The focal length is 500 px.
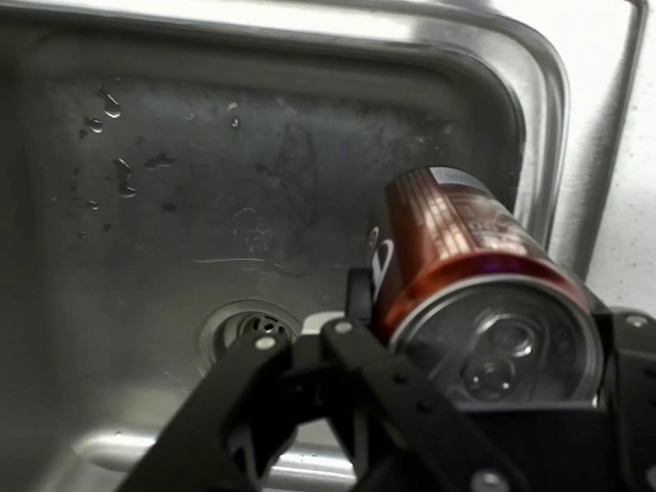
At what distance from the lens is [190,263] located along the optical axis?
462mm

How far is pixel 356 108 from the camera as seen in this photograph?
394 millimetres

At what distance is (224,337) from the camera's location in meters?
0.49

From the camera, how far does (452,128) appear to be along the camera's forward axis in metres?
0.38

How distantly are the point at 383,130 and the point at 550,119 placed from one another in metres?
0.16

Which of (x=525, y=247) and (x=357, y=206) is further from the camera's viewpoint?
(x=357, y=206)

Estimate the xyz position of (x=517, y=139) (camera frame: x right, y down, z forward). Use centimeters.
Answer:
(10.8, -6.0, 27.5)

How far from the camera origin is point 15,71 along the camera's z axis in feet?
1.25

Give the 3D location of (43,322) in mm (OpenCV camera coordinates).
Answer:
(-254, 69, 470)

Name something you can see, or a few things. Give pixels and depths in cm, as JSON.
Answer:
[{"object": "can", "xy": [449, 226], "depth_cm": 14.6}, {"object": "basin floor", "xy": [211, 218], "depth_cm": 44.3}]

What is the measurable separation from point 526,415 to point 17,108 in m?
0.43

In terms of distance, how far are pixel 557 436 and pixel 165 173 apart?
1.318ft

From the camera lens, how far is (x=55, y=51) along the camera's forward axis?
15.33 inches

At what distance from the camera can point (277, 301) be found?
469 millimetres

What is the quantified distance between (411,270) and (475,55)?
0.17 metres

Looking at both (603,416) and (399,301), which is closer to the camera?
(603,416)

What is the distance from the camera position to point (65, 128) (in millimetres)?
422

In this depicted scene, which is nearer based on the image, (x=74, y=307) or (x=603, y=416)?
(x=603, y=416)
